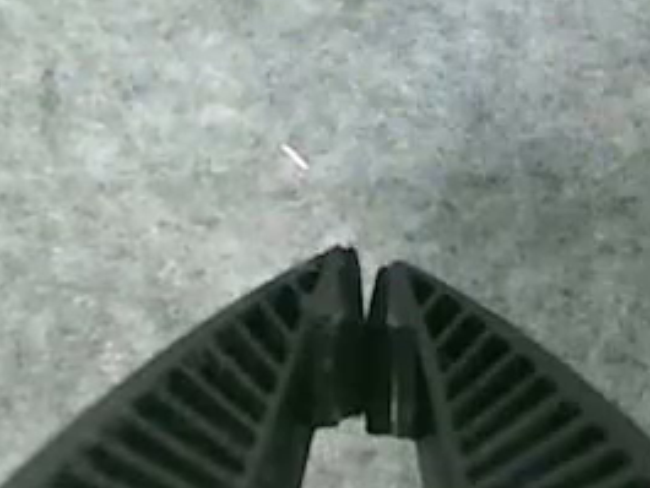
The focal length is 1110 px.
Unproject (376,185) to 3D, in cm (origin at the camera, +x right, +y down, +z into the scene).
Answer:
(0.7, -0.8, 15.0)

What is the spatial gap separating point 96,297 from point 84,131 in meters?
0.023

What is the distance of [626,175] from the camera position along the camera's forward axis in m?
0.143

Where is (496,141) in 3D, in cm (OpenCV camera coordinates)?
(2.3, -1.3, 14.6)

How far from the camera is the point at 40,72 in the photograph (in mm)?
159

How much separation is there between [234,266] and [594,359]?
4.9 centimetres

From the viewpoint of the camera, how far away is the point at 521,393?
0.343 feet

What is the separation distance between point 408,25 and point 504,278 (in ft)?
0.119

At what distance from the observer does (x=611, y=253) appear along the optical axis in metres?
0.143

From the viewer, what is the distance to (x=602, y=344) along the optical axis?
0.472 ft

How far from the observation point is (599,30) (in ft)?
0.469

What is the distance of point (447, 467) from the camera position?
0.098 metres

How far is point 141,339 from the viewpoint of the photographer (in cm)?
15.7

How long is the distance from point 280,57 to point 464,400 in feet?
0.210

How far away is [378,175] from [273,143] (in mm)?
15

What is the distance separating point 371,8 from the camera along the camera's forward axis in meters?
0.149

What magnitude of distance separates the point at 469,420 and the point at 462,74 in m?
0.058

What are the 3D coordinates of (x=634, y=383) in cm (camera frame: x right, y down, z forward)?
(3.9, 1.8, 14.3)
